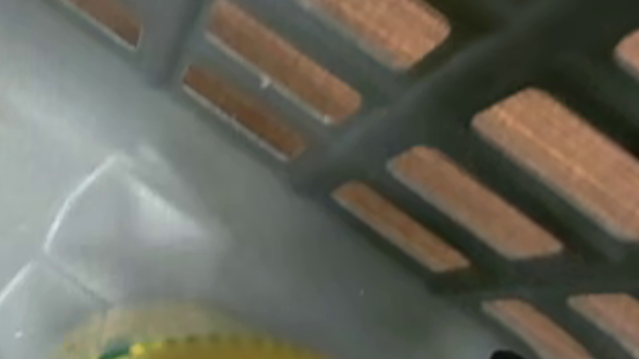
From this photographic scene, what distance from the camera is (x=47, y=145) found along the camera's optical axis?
0.428ft

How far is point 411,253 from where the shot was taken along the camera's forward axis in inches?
5.26

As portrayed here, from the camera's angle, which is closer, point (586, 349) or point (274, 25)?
point (274, 25)

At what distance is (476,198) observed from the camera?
102 millimetres

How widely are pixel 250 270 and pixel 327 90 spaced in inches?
2.19

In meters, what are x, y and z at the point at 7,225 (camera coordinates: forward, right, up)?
(0.127, -0.064, -0.010)

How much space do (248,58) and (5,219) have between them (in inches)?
2.52

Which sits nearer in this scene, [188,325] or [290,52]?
[290,52]

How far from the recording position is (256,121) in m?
0.122

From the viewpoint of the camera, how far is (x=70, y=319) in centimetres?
12.9

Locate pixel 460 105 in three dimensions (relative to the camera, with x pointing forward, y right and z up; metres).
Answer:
(0.085, 0.017, 0.009)

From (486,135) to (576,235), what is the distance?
0.067ft

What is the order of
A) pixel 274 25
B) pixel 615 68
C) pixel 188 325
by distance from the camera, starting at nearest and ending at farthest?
pixel 615 68, pixel 274 25, pixel 188 325

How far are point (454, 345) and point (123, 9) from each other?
0.096 m

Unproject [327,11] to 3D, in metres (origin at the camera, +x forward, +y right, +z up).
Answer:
(0.082, 0.001, 0.021)

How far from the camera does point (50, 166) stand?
0.428ft

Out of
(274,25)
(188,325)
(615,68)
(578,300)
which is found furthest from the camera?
(188,325)

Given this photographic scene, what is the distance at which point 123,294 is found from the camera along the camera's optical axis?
5.23 inches

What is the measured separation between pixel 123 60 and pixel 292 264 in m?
0.055

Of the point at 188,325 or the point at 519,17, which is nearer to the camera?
the point at 519,17

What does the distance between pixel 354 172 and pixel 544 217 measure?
0.105 feet

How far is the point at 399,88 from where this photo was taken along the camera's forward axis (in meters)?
0.089

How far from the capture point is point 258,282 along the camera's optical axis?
14.1 cm
